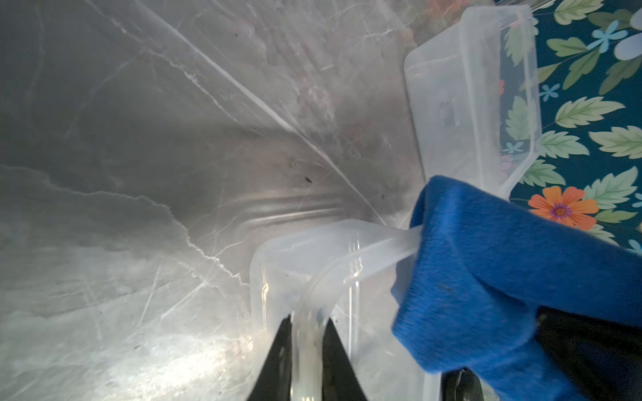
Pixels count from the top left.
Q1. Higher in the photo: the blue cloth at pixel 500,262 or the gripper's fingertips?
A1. the blue cloth at pixel 500,262

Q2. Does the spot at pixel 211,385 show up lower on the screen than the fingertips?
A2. yes

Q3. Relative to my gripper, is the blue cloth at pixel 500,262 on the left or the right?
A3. right

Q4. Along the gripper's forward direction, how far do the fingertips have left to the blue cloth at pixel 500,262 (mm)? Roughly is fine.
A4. 18

